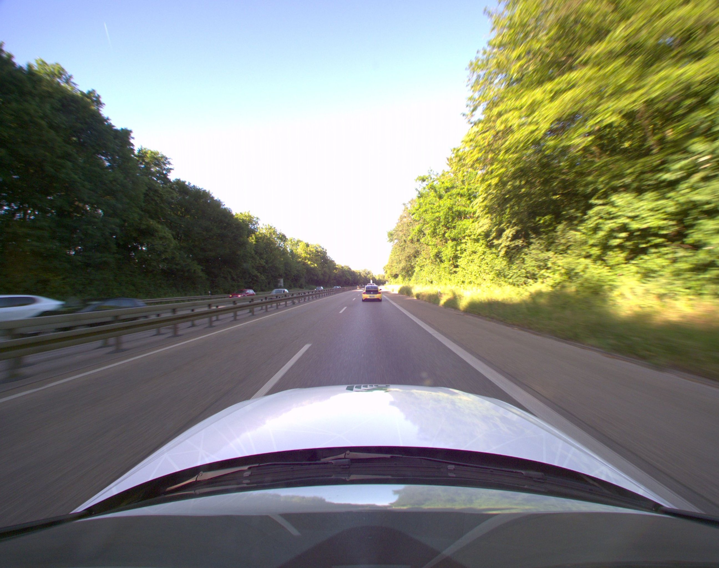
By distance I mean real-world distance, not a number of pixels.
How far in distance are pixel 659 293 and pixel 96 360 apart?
14.7 m

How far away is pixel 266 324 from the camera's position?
416 inches

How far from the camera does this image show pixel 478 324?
9750 mm

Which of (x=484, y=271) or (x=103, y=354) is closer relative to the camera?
(x=103, y=354)

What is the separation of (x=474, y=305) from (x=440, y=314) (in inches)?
66.4

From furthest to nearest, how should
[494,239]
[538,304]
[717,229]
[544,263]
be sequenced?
[494,239]
[544,263]
[538,304]
[717,229]

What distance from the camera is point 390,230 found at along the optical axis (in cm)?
6399

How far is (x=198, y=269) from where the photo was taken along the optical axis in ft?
109

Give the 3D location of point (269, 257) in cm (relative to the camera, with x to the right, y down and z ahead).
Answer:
(-2115, -553, 5983)

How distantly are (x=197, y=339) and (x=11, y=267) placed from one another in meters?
22.0

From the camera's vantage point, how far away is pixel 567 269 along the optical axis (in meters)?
11.7

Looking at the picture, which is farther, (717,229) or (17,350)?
(717,229)

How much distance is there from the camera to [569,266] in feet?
36.2

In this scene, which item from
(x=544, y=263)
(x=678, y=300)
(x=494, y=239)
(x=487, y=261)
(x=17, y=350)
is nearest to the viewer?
(x=17, y=350)

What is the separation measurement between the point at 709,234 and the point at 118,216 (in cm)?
3498

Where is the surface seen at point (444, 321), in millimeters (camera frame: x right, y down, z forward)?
(3201, 1549, 10821)

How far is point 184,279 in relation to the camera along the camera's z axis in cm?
3386

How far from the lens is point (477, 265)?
20409 mm

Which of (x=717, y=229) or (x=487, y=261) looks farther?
(x=487, y=261)

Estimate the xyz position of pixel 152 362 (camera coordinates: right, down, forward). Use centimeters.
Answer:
(-434, 163, 551)

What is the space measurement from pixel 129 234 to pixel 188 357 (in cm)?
2864

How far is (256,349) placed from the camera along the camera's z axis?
21.5 ft

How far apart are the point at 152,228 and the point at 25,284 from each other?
10218 millimetres
